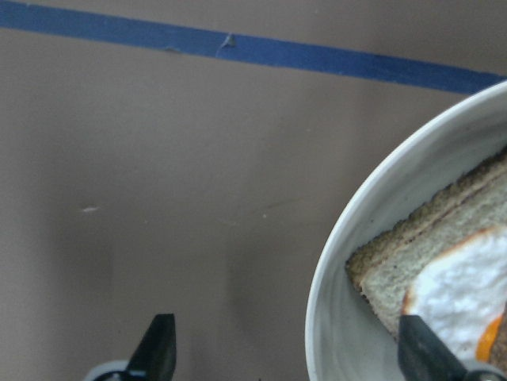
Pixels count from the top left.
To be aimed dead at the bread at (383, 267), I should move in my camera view up.
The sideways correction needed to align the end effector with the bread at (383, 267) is 0.04 m to the right.
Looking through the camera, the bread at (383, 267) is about 0.14 m away.
